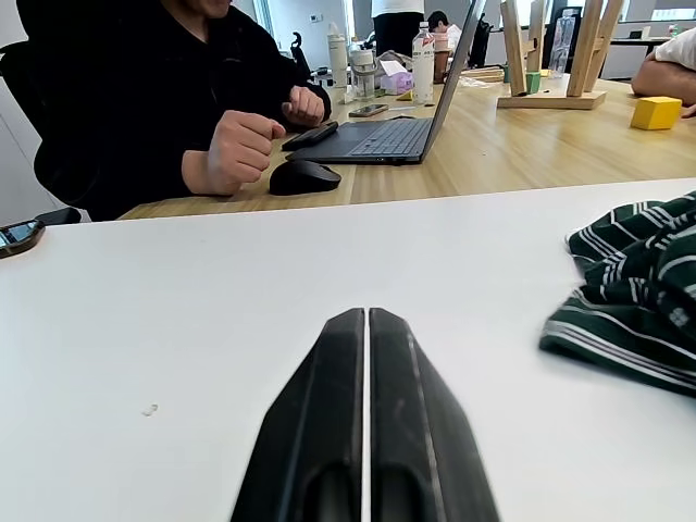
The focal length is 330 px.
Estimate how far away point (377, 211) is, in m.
0.334
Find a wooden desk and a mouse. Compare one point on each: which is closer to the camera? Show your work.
Wooden desk: at (511, 152), depth ≈ 46.6 cm
Mouse: at (306, 177), depth ≈ 42.2 cm
Compare the depths: 42.2 < 46.6
Answer: mouse
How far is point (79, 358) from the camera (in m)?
0.207
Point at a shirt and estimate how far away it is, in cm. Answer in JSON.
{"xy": [636, 295], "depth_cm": 18.0}
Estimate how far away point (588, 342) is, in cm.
16.9
